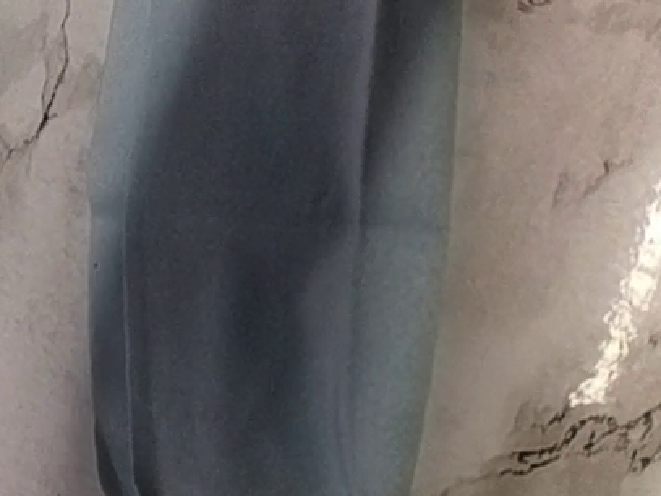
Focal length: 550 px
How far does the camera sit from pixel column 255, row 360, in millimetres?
97 millimetres

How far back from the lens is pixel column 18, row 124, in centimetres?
11.3 centimetres

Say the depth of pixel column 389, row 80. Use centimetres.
8.8 centimetres

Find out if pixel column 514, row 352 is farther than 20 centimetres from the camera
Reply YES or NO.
NO

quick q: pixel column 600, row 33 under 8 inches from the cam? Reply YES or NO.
YES

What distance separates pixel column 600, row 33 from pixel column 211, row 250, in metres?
0.079 metres

